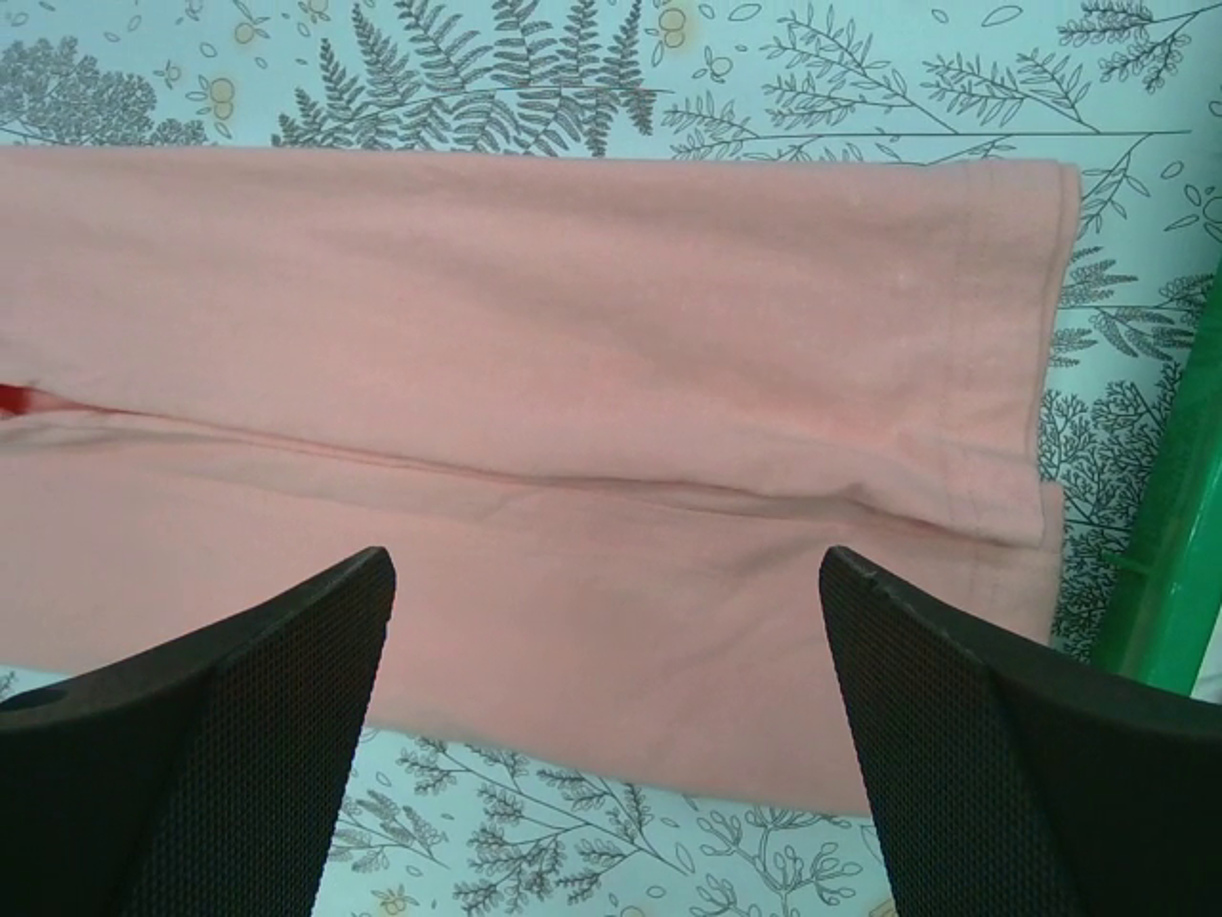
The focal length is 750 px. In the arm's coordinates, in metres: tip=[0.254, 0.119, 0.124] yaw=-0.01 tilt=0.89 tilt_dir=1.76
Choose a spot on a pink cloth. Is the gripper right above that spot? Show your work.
Pink cloth: at (608, 392)
Where the gripper would land: (687, 521)
Offset right in the picture ~ -0.028 m
Offset up in the picture ~ 0.045 m
Picture right, in the arm's axes = (cos(yaw), sin(yaw)) = (cos(-0.01), sin(-0.01)) = (1.000, -0.010)
Picture up, in the arm's axes = (-sin(yaw), cos(yaw)) = (0.010, 1.000)
Move = offset right * picture right + offset up * picture up = -0.028 * (1.000, -0.010) + 0.045 * (0.010, 1.000) = (-0.028, 0.045) m
Target = tip + move = (0.254, 0.119) + (-0.028, 0.045) = (0.226, 0.164) m
Length of the move = sqrt((-0.028)**2 + 0.045**2) = 0.053 m
Lined up (within 0.02 m)? 0.053 >= 0.02, so no
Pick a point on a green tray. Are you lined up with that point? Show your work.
Green tray: at (1156, 631)
Where the gripper would land: (687, 521)
Offset right in the picture ~ 0.118 m
Offset up in the picture ~ -0.019 m
Picture right, in the arm's axes = (cos(yaw), sin(yaw)) = (cos(-0.01), sin(-0.01)) = (1.000, -0.010)
Picture up, in the arm's axes = (-sin(yaw), cos(yaw)) = (0.010, 1.000)
Move = offset right * picture right + offset up * picture up = 0.118 * (1.000, -0.010) + (-0.019) * (0.010, 1.000) = (0.118, -0.020) m
Target = tip + move = (0.254, 0.119) + (0.118, -0.020) = (0.372, 0.099) m
Length of the move = sqrt(0.118**2 + (-0.020)**2) = 0.120 m
Lined up (within 0.02 m)? 0.120 >= 0.02, so no
